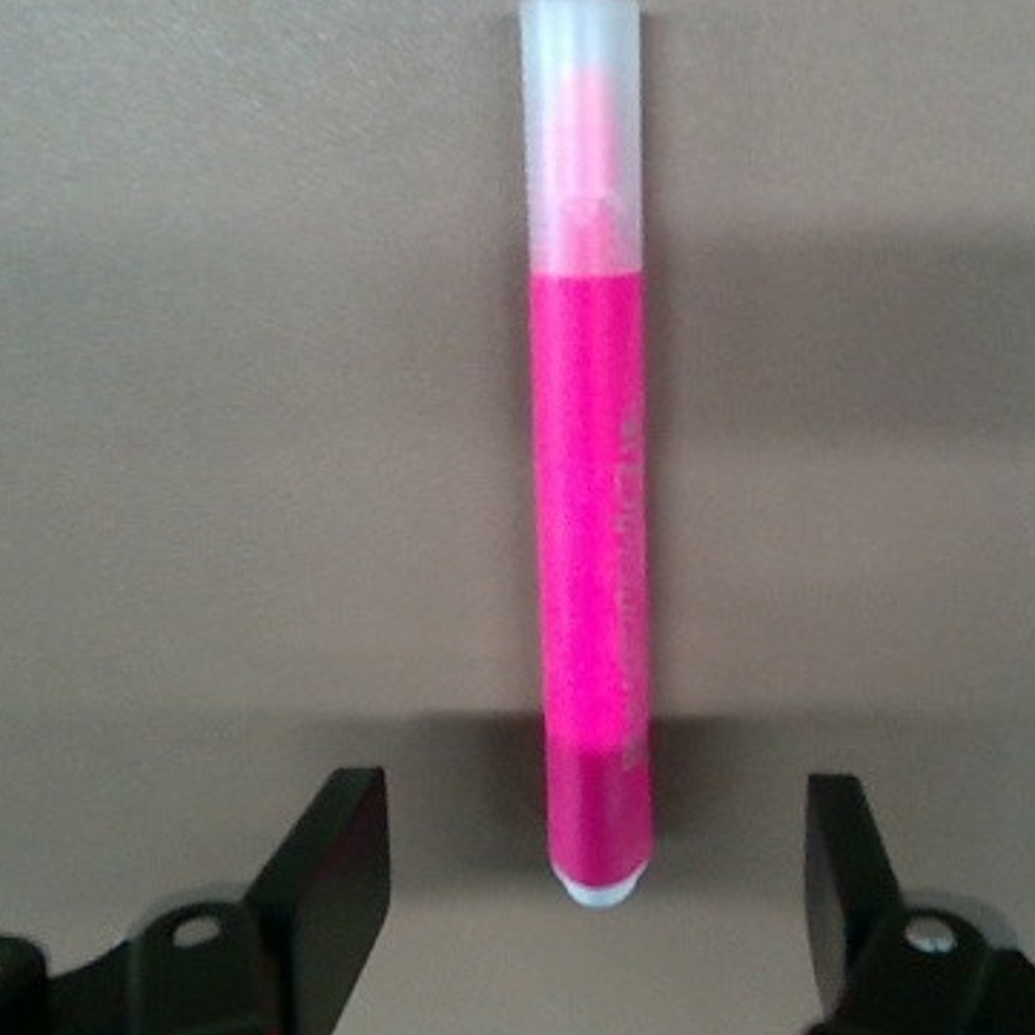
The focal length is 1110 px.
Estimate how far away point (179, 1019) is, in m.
0.10
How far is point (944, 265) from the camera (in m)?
0.16
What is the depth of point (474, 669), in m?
0.17
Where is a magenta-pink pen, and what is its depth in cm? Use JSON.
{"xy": [577, 35], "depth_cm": 14.4}
